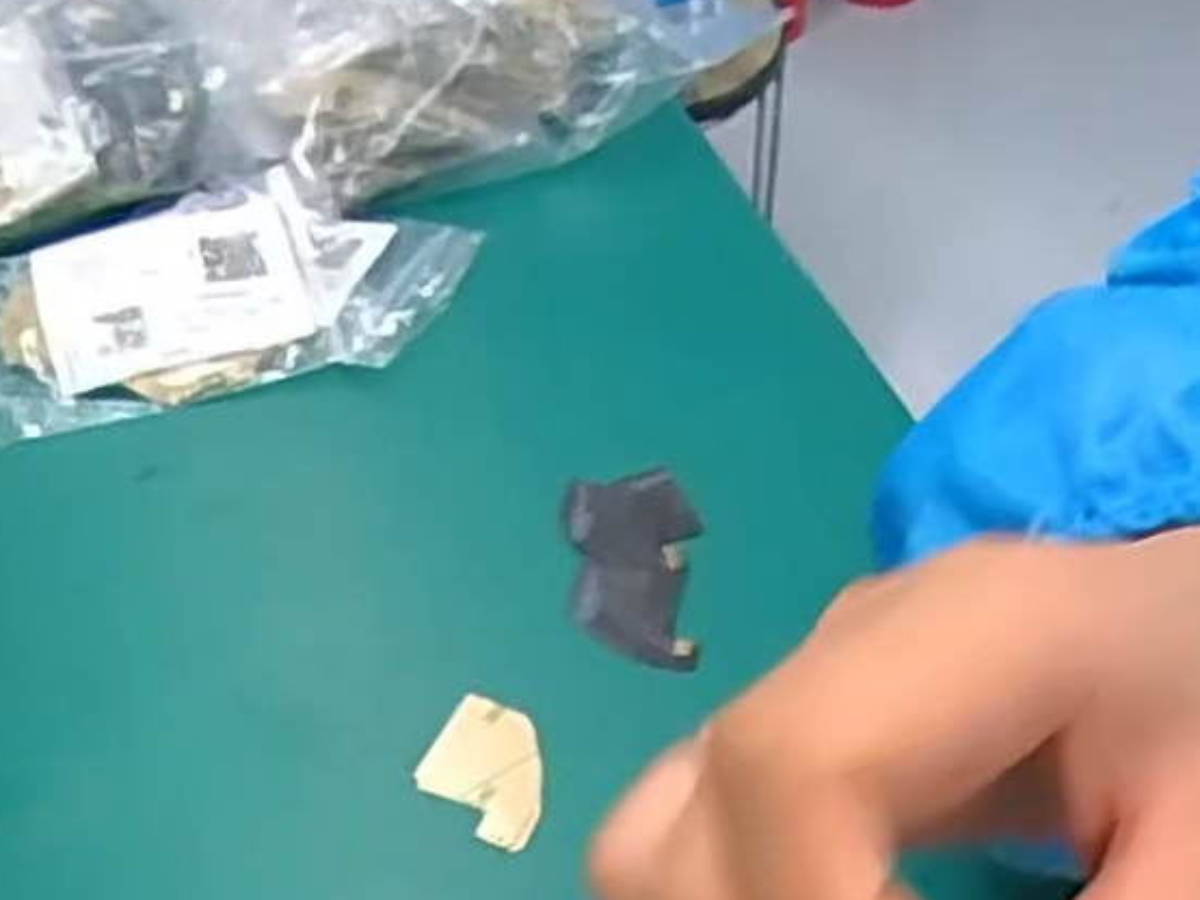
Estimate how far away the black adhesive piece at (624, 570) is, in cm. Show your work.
Edge pixels: (655, 469), (656, 669)
Real size ≈ 5.7 cm
Size in pixels = √((656 - 655)² + (669 - 469)²) = 200 px
Focal length ≈ 1500 px
Distance from the camera = focal length · real size / size in pixels = 1500 · 5.7 / 200 = 42.8 cm
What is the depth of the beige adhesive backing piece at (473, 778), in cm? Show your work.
Edge pixels: (431, 742), (542, 817)
Real size ≈ 3.4 cm
Size in pixels = √((542 - 431)² + (817 - 742)²) = 134 px
Distance from the camera = focal length · real size / size in pixels = 1500 · 3.4 / 134 = 38.1 cm
